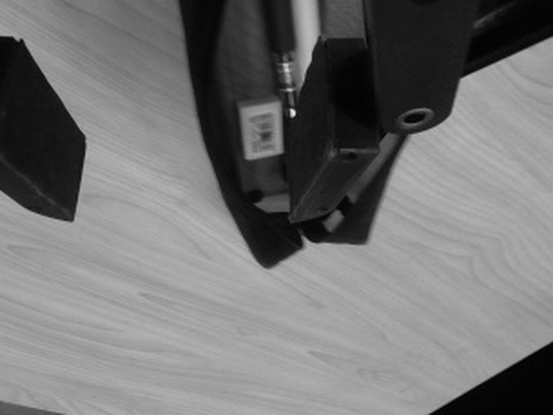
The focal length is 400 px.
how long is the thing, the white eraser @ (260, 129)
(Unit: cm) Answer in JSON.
{"estimate_cm": 3.5}
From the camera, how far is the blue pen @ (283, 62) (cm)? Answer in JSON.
{"estimate_cm": 20.2}
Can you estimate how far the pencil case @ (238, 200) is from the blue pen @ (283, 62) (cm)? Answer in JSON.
{"estimate_cm": 8.0}
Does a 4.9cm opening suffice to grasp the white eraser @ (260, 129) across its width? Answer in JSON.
{"estimate": true}
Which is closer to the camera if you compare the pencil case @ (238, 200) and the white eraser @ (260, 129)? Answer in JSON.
{"estimate": "pencil case"}
